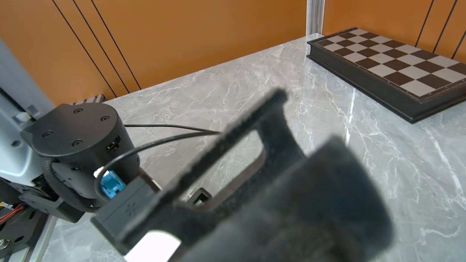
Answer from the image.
Q: Tell me the sideways distance I'd have to cover to line up with the chessboard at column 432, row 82. I need it in millimetres. No need to be exact.
A: Measured sideways from the fingers, the position of the chessboard is 307mm to the right.
Q: What distance is the chessboard from the camera at (millimetres)? No need to be exact.
A: The chessboard appears at a camera distance of 330mm.
